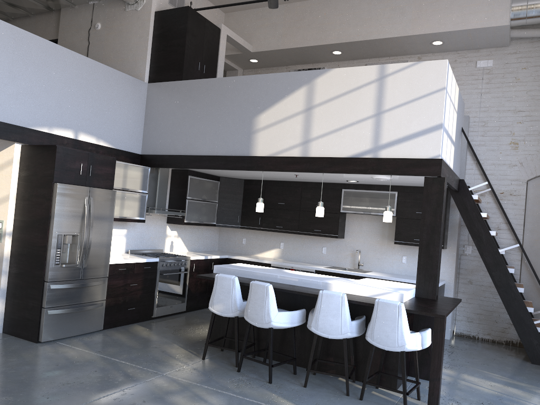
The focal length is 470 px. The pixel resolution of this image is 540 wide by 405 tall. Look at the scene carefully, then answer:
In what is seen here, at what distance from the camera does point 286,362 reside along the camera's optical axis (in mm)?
4681

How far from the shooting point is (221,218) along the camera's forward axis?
8.47 m

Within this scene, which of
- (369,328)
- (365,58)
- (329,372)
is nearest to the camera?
(369,328)

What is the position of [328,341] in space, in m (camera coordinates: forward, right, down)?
(4.96, 0.62, 1.40)

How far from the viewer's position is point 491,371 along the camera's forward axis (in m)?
5.58

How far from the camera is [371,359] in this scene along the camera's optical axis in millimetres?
4272

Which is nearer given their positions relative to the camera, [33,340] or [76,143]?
[33,340]

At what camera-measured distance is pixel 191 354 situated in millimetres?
5202

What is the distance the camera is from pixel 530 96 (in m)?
7.14

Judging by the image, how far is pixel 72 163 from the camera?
535cm

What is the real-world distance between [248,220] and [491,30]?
16.0ft

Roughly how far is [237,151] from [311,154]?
110 cm

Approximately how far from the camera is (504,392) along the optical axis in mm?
4861

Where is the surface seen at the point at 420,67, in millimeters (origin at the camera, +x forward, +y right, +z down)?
(5264, 1695, -1604)

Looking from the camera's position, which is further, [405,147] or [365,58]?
[365,58]

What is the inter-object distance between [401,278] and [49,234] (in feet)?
15.6

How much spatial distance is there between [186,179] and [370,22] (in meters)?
3.92

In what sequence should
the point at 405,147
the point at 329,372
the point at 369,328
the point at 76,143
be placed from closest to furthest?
the point at 369,328, the point at 329,372, the point at 405,147, the point at 76,143

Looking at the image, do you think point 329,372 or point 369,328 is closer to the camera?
point 369,328

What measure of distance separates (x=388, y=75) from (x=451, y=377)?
3.49 metres

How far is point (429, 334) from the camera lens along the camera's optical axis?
14.2 ft

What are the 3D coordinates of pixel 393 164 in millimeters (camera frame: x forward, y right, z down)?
(5315, 1400, -517)

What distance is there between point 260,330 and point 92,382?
1.91 meters
